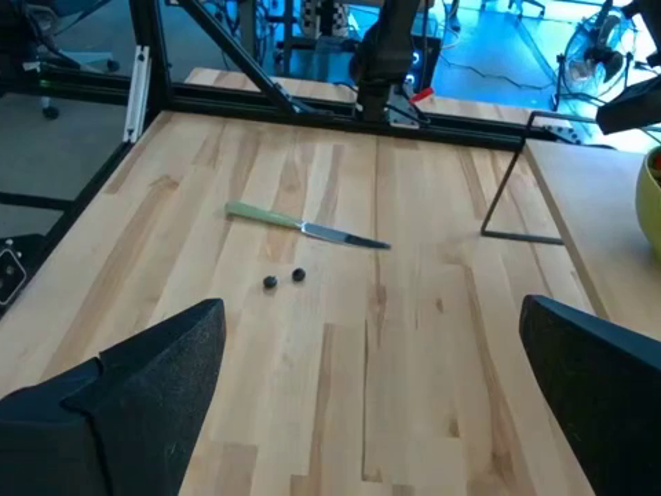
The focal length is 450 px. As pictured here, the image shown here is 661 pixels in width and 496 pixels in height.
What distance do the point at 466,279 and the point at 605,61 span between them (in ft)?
9.387

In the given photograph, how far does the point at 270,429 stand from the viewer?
0.389 meters

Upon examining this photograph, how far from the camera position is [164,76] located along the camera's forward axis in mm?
728

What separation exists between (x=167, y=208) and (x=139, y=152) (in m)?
0.143

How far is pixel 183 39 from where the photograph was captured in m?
2.365

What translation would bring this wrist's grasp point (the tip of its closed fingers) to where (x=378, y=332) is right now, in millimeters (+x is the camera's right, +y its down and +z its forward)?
(37, 71, 363)

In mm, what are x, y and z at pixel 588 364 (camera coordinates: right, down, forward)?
(51, 23, 86)

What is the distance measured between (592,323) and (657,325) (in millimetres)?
295

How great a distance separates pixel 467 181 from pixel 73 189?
1726mm

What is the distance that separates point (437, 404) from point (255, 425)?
6.63 inches

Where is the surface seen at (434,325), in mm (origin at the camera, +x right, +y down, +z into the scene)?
(113, 85, 485)

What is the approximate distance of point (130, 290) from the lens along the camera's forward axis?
1.594 ft

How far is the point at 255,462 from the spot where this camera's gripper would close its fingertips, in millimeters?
312

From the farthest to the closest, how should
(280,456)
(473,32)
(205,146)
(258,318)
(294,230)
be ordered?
(473,32)
(205,146)
(294,230)
(258,318)
(280,456)

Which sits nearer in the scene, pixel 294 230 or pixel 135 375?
pixel 135 375

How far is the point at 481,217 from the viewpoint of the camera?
0.632 m

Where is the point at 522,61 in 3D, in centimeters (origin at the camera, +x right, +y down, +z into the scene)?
(136.9, -132.9, 312.3)

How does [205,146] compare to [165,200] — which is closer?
[165,200]

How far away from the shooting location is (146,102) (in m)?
0.714

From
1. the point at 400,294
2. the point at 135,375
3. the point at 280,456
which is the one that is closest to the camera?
the point at 135,375

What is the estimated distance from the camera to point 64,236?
533mm

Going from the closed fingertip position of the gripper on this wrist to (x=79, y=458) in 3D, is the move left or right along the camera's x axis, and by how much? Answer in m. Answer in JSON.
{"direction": "left", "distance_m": 0.045}

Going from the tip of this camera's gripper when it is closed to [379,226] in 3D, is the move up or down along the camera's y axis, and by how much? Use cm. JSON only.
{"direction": "up", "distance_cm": 4.6}

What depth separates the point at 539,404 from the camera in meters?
0.426

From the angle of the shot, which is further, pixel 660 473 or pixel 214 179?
pixel 214 179

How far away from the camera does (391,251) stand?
56.4 cm

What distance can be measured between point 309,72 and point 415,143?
200.8 cm
